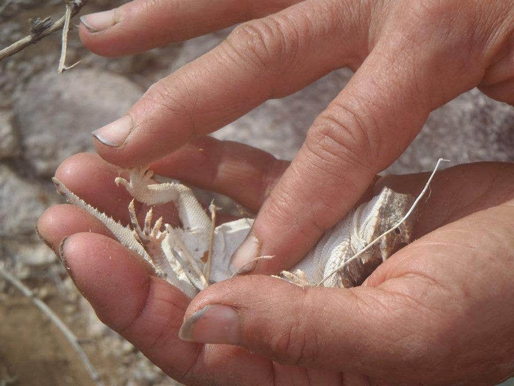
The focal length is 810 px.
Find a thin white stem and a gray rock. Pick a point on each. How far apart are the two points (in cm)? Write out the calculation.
Thin white stem: pixel (390, 229), depth ≈ 22.4 cm
Gray rock: pixel (69, 113), depth ≈ 33.5 cm
Gap across the image ≈ 12.3 cm
Depth gap = 33.5 - 22.4 = 11.1 cm
Straight-line distance = sqrt(gap across the image^2 + depth gap^2) = sqrt(12.3^2 + 11.1^2) = 16.6 cm
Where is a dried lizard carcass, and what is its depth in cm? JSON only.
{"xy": [227, 236], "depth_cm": 25.0}
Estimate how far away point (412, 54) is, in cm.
22.2
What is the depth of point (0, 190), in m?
0.322
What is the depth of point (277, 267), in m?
0.236
